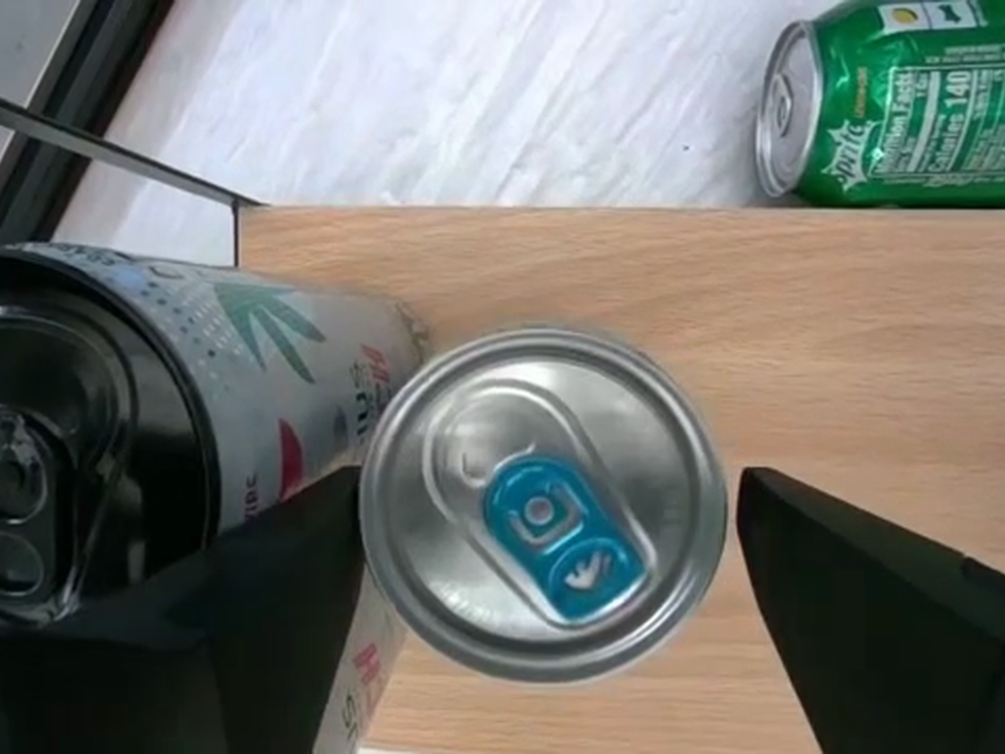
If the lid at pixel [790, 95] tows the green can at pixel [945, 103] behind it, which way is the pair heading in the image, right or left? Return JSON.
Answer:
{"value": "left"}
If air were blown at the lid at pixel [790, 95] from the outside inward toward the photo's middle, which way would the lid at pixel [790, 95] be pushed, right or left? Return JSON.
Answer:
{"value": "left"}
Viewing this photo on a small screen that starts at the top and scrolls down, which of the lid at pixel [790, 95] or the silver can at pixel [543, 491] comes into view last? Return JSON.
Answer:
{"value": "the silver can"}
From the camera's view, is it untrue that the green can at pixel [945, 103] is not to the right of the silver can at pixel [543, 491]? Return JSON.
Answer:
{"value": "yes"}
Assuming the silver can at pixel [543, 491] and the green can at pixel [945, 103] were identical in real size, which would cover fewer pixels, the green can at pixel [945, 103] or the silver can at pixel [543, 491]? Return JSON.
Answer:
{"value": "the green can"}
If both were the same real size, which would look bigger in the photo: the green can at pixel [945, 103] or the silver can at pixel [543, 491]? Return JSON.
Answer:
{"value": "the silver can"}
